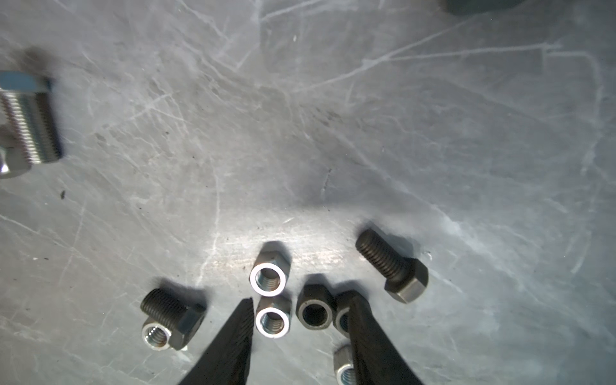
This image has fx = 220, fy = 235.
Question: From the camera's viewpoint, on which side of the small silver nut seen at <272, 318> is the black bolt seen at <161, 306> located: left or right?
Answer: left

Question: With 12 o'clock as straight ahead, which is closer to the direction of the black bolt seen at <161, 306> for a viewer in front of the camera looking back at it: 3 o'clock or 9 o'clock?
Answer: 3 o'clock

